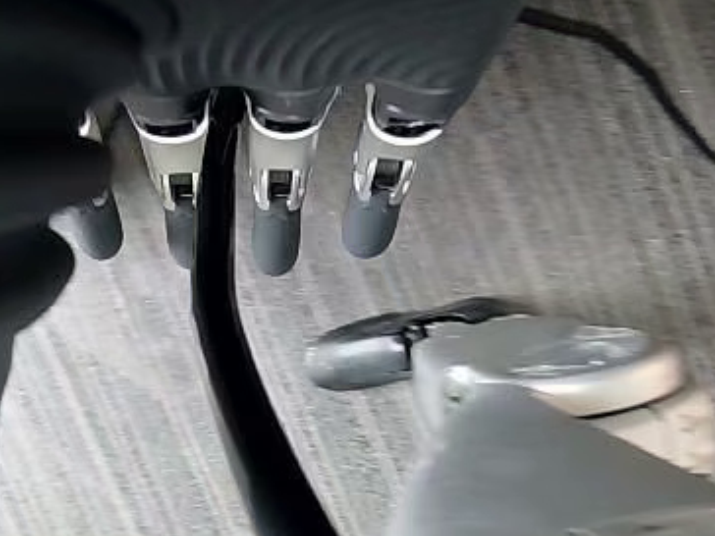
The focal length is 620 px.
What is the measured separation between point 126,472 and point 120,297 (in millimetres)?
200

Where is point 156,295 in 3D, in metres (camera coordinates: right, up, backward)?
(-0.204, -0.027, -0.610)

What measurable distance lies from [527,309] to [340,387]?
0.641 feet

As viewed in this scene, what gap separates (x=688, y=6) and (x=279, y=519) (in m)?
0.660

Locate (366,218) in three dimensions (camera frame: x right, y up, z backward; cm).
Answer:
(0.2, 1.5, -20.1)

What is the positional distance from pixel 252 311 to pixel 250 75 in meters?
0.589

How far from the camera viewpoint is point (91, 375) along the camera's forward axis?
626 mm

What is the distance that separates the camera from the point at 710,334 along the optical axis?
2.140ft

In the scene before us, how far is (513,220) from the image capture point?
64.1 cm

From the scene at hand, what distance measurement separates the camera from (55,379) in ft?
2.064

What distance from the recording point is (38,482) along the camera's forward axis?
2.120ft

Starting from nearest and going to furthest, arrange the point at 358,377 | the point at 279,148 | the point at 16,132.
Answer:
the point at 16,132 < the point at 279,148 < the point at 358,377

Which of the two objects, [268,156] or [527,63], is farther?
[527,63]

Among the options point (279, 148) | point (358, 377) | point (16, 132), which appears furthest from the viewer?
point (358, 377)

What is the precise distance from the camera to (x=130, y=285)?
610 millimetres

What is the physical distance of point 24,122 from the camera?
5.3 centimetres

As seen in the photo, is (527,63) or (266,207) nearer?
(266,207)

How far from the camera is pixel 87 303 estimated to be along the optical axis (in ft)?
2.017

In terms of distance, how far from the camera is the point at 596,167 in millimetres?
635

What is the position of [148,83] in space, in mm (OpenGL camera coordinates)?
(-28, 25, -82)

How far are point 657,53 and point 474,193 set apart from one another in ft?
0.592

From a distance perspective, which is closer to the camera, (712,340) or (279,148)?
(279,148)

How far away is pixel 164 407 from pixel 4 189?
2.033ft
